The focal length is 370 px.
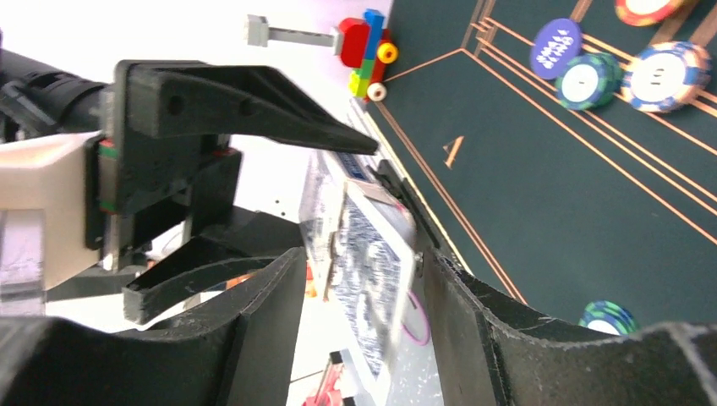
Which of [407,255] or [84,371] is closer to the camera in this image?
[84,371]

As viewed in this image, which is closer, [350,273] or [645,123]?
[350,273]

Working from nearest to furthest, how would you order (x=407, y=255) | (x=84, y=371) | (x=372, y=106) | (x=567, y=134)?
(x=84, y=371) < (x=407, y=255) < (x=567, y=134) < (x=372, y=106)

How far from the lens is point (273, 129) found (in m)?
0.170

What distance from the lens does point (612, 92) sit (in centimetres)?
26.2

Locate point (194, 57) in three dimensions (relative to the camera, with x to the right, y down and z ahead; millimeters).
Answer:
(-279, -245, 596)

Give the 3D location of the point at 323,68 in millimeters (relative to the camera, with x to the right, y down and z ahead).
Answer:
(-77, -257, 676)

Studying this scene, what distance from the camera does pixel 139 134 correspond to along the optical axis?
0.448 ft

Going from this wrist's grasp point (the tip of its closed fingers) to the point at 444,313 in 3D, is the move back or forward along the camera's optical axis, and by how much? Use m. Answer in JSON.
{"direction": "back", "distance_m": 0.040}

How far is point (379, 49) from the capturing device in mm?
554

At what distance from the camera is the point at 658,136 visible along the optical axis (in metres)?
0.238

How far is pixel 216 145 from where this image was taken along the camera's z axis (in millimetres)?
208

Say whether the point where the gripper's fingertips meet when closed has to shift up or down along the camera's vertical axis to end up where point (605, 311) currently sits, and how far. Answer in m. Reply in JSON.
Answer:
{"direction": "down", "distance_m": 0.051}

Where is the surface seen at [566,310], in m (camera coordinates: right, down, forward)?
(0.171, 0.087, 0.308)

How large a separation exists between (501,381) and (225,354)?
0.049 metres

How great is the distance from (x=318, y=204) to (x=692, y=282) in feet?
0.774

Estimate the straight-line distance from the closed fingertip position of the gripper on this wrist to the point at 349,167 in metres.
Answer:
0.052

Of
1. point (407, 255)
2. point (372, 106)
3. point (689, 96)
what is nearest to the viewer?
point (407, 255)

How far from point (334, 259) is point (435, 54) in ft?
1.280

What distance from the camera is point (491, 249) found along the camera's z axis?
0.391 meters

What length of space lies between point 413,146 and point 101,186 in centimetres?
43.2

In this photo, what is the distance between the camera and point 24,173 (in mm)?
118

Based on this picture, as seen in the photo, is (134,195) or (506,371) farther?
(134,195)

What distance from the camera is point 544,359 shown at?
0.162 feet

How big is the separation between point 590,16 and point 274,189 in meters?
0.681

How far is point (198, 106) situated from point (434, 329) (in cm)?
11.8

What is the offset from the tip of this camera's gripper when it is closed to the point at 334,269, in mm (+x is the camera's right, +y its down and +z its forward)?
(-11, 0, 10)
